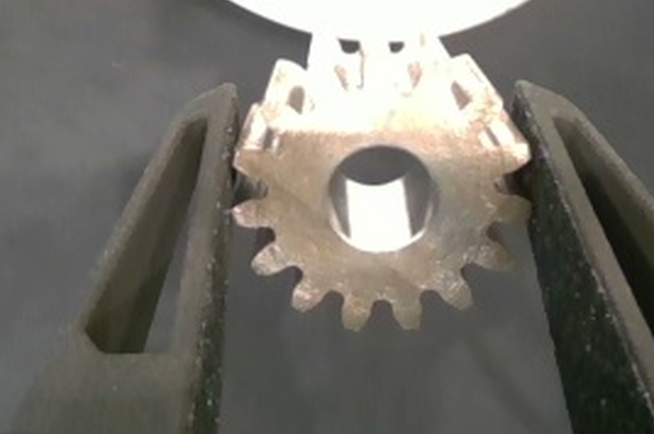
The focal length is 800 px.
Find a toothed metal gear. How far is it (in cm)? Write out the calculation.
Location: (381, 232)
Edge pixels: (381, 42), (381, 301)
Span in the image = 301 - 42 = 259 px
Physical span ≈ 3.7 cm
Depth = focal length * physical span / span in the image = 800 * 3.7 / 259 = 11.4 cm
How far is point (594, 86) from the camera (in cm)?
21.0
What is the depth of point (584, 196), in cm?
9.4
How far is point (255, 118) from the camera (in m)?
0.111
